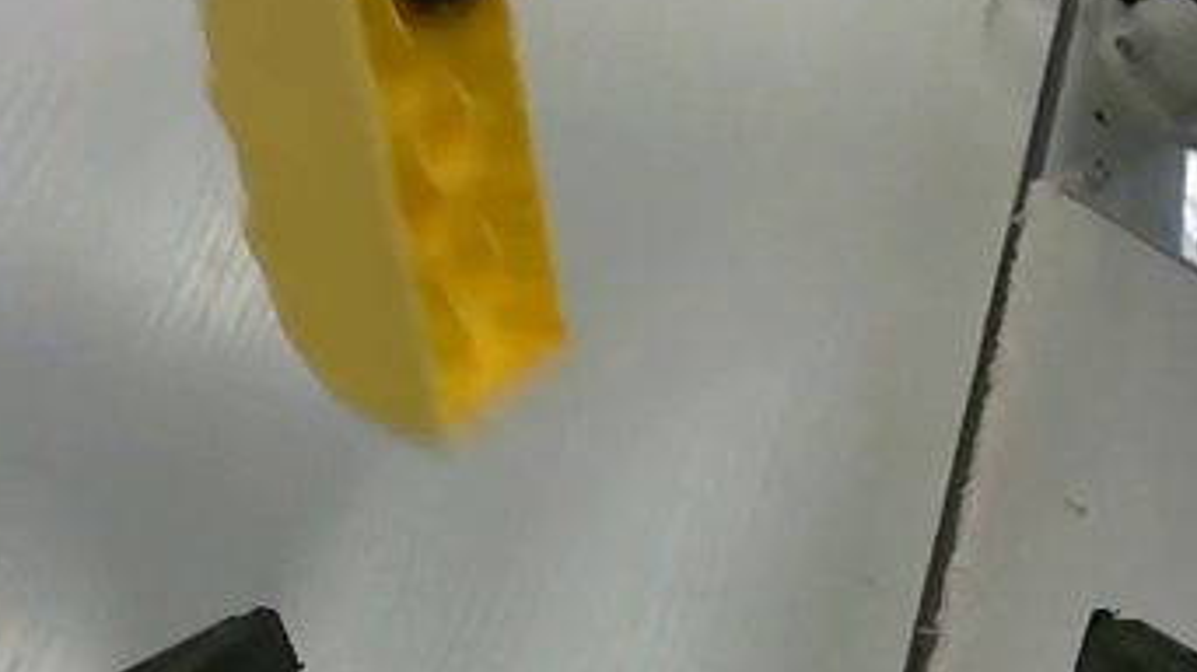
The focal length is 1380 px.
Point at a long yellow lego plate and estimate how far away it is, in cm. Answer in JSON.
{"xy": [372, 120], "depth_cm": 13.9}
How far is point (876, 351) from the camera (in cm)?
45.3
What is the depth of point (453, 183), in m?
0.148
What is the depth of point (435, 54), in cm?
14.3
